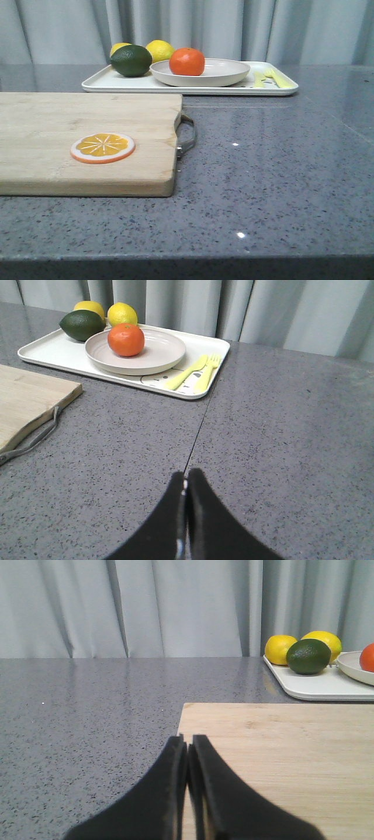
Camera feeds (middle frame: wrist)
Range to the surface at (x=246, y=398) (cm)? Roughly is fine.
50 cm
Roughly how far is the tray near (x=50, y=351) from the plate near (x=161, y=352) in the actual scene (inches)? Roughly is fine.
9 in
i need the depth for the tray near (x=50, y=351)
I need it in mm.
584 mm
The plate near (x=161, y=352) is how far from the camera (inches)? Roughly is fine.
24 in
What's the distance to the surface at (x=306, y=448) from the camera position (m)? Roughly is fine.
0.41 m
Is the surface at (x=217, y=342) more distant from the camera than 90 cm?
no
